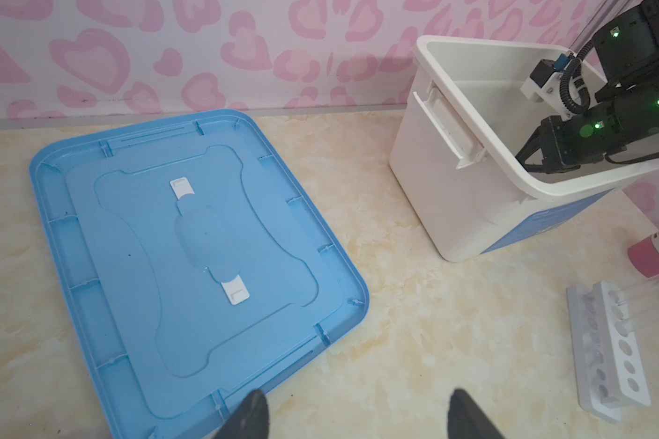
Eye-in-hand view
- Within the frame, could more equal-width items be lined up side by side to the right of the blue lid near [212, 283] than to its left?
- Yes.
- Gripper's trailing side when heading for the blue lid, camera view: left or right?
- Right.
